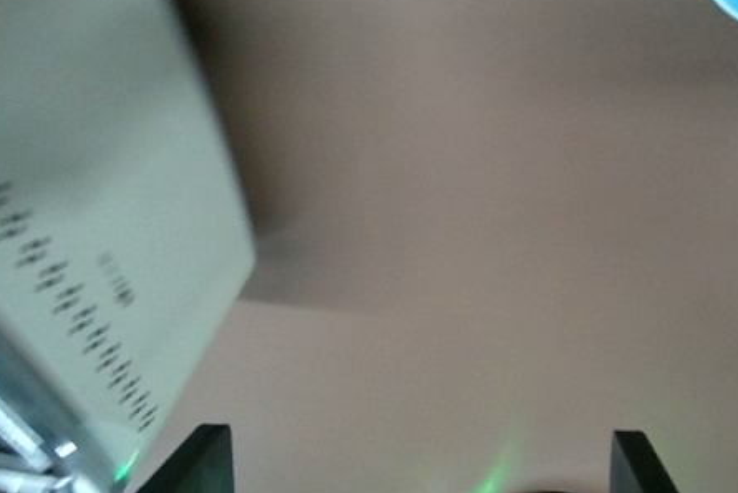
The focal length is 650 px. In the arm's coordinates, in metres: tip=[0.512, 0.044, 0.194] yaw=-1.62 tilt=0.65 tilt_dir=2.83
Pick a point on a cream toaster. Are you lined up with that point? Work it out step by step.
Cream toaster: at (77, 233)
Where the gripper would land if lowered straight down: (520, 83)
Offset right in the picture ≈ -0.161 m
Offset up in the picture ≈ -0.014 m
Picture right, in the arm's axes = (cos(yaw), sin(yaw)) = (cos(-1.62), sin(-1.62)) = (-0.049, -0.999)
Picture up, in the arm's axes = (-sin(yaw), cos(yaw)) = (0.999, -0.049)
Move = offset right × picture right + offset up × picture up = -0.161 × (-0.049, -0.999) + (-0.014) × (0.999, -0.049) = (-0.006, 0.162) m
New position = tip + move = (0.512, 0.044) + (-0.006, 0.162) = (0.506, 0.206) m
Distance to move = √((-0.006)² + 0.162²) = 0.162 m
Lined up (within 0.02 m)? 0.162 ≥ 0.02, so no
